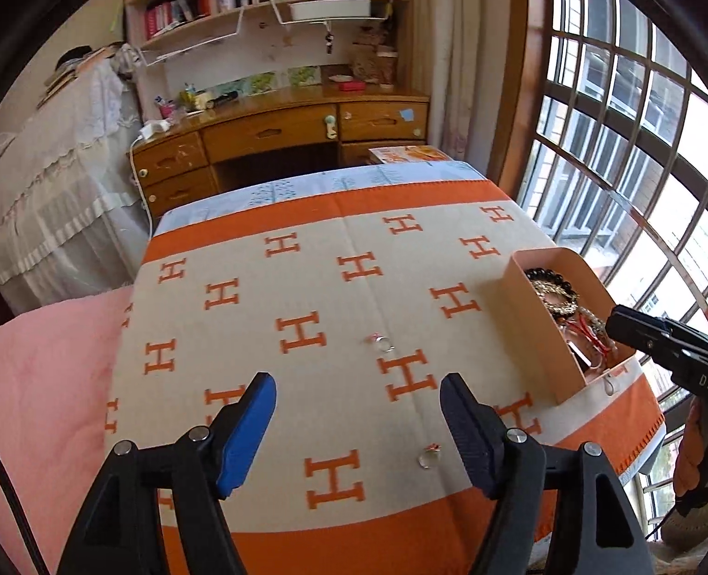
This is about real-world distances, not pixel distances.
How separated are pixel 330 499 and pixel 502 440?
17.6cm

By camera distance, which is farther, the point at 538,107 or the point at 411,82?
the point at 411,82

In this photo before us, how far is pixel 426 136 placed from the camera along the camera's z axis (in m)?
0.98

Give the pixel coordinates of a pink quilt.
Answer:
[42, 384]

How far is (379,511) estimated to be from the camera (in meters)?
0.17

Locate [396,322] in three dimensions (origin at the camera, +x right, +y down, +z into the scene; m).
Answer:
(0.044, 0.036, 0.291)

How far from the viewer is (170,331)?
290mm

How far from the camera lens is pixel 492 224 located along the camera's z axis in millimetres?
408

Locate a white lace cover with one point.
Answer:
[56, 200]

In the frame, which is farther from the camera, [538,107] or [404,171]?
[538,107]

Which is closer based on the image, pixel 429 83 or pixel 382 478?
pixel 382 478

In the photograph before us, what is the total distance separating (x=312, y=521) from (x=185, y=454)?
0.562 feet

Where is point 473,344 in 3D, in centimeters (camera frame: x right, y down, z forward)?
(12.3, 5.7, 27.0)

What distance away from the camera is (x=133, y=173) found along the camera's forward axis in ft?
2.52

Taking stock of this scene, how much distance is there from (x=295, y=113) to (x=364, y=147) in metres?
0.29

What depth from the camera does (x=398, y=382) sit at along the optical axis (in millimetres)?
247

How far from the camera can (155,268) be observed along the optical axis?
369 mm

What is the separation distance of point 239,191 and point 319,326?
0.36 meters

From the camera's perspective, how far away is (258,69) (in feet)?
3.46
